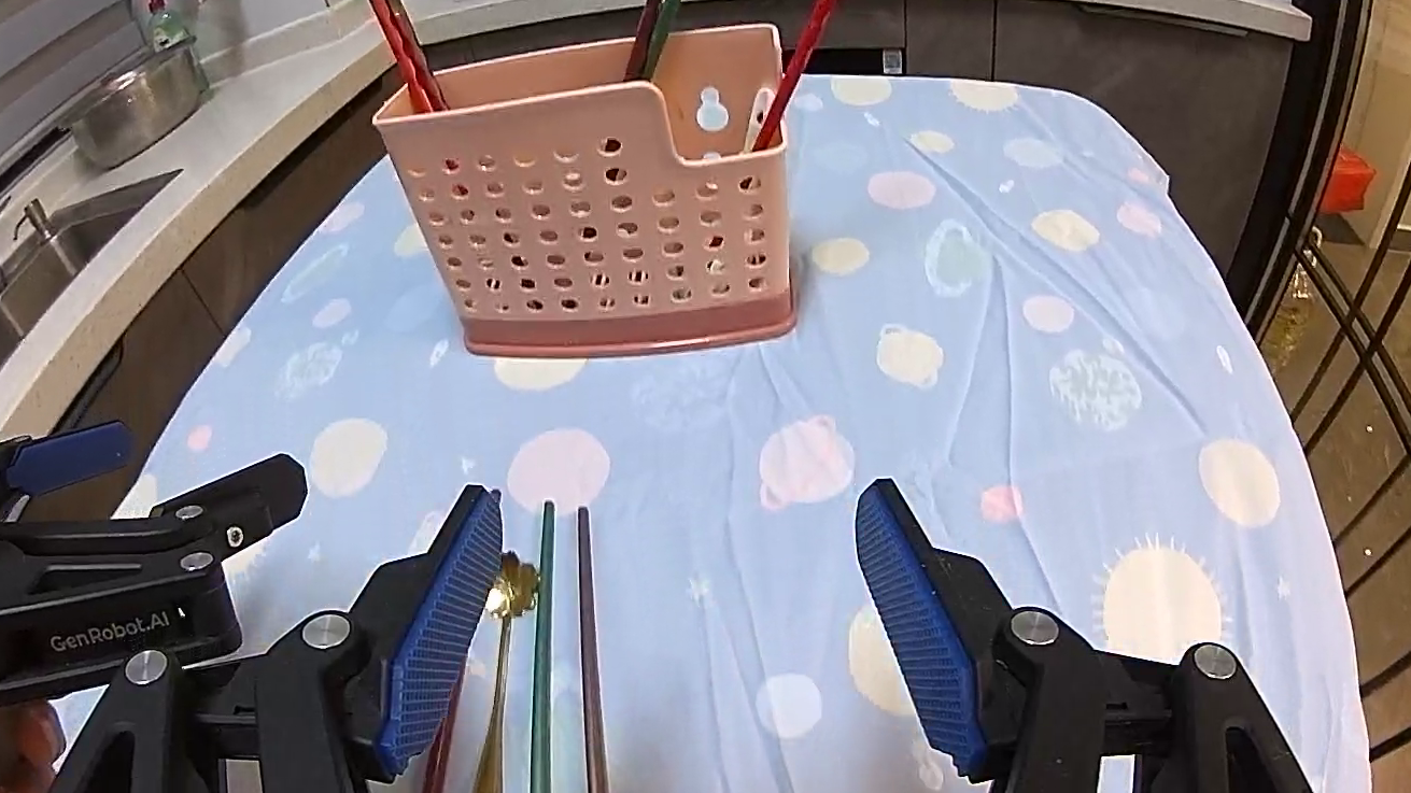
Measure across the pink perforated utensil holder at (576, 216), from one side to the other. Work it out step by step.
Actual size ≈ 15.8 cm
Opposite edges: (572, 46), (606, 354)
Apparent size = √((606 - 572)² + (354 - 46)²) = 310 px
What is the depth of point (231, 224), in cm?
56.6
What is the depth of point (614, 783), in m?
0.19
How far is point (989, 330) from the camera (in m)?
0.32
